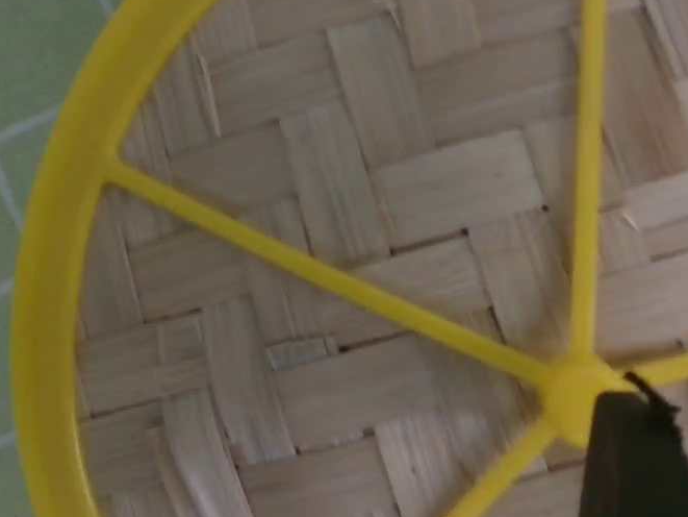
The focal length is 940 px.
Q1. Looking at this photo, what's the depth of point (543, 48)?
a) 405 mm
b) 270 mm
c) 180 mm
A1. c) 180 mm

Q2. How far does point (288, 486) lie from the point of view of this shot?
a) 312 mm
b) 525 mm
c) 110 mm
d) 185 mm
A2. d) 185 mm

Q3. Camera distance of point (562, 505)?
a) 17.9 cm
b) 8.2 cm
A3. a) 17.9 cm

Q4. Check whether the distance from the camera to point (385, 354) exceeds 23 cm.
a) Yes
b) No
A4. b) No

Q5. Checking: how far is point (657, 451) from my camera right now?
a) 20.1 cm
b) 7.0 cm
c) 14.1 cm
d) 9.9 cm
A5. d) 9.9 cm

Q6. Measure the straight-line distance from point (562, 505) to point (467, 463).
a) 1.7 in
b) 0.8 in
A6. b) 0.8 in

